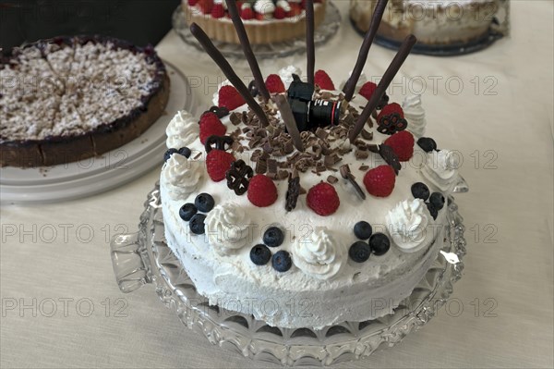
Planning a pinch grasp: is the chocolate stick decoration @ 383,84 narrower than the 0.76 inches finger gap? Yep.
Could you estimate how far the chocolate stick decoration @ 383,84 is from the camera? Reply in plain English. It's roughly 27.7 inches from the lens.
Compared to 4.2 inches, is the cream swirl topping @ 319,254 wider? Nope.
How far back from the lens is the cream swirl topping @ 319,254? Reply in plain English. Around 26.5 inches.
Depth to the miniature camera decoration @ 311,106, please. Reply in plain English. Close to 29.3 inches.
